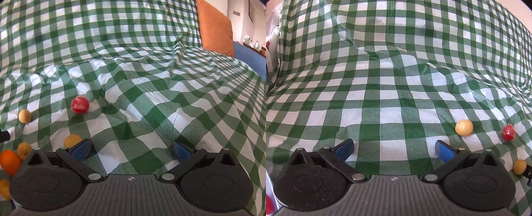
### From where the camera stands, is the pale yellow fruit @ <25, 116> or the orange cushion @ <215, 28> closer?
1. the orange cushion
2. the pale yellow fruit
2. the pale yellow fruit

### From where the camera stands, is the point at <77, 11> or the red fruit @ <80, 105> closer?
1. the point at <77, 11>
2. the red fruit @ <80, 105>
2. the red fruit @ <80, 105>

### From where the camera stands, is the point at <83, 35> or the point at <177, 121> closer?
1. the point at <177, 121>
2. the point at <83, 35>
1. the point at <177, 121>

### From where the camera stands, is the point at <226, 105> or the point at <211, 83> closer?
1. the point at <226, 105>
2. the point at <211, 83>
1. the point at <226, 105>

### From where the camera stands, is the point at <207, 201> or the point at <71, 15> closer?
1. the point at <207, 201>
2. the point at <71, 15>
1. the point at <207, 201>

